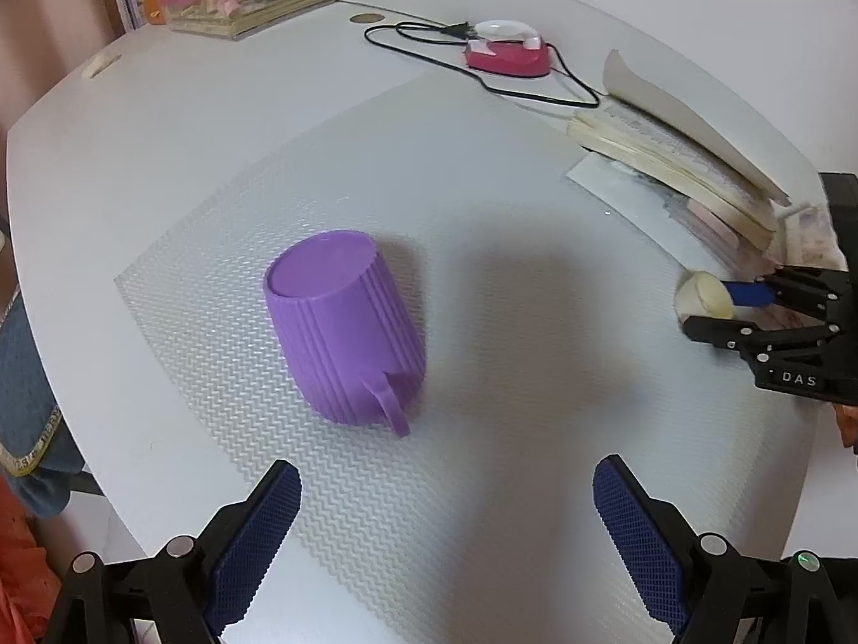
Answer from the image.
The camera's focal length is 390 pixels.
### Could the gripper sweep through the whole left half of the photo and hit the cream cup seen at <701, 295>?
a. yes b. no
b

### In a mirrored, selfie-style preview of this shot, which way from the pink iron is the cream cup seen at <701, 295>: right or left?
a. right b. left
b

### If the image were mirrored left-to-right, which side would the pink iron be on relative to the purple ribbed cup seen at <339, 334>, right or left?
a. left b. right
a

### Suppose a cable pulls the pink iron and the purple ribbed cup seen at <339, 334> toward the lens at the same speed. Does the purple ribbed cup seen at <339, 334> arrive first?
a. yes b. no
a

